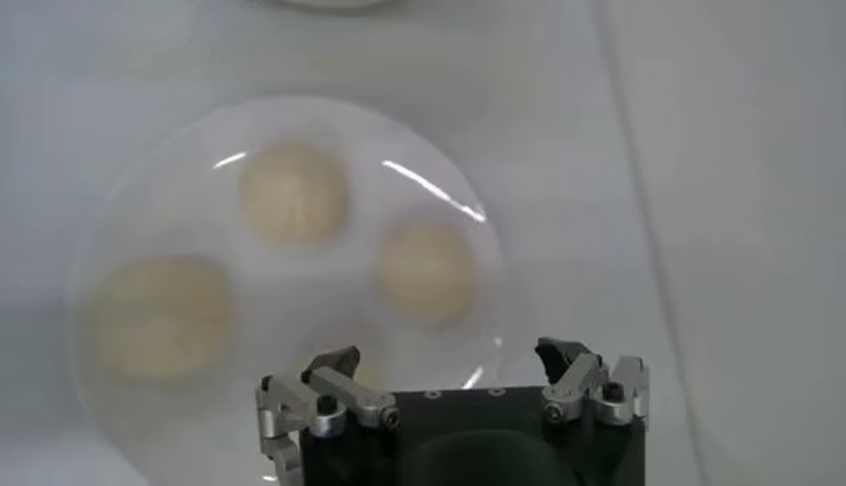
Query: How wide do my fingers need to spread to hold the baozi at [426, 270]?
A: 0.139 m B: 0.056 m C: 0.088 m
Result: C: 0.088 m
Query: What is the depth value of the plate at [147, 186]?
A: 0.927 m B: 0.310 m C: 0.537 m D: 1.602 m
Result: B: 0.310 m
